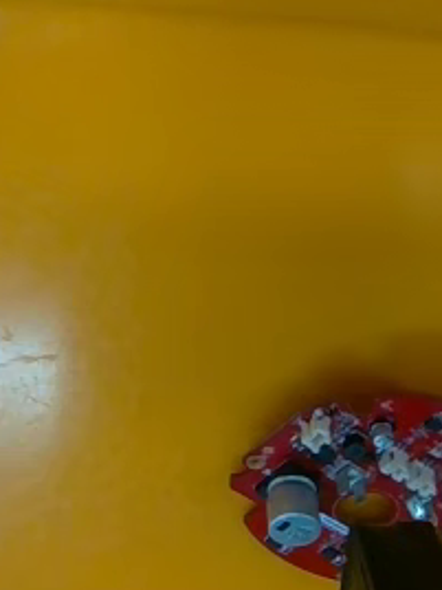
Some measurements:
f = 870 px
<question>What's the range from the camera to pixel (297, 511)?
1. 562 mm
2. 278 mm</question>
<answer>2</answer>
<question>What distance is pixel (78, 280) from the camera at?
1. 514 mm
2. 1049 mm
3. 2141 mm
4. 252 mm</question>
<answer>4</answer>
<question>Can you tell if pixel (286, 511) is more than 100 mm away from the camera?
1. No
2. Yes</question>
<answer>2</answer>
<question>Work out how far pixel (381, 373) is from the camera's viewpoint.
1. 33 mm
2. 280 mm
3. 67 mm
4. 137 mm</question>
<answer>2</answer>
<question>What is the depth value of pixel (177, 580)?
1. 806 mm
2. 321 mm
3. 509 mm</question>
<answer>2</answer>
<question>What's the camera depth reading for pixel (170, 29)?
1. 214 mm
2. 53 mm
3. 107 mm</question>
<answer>1</answer>
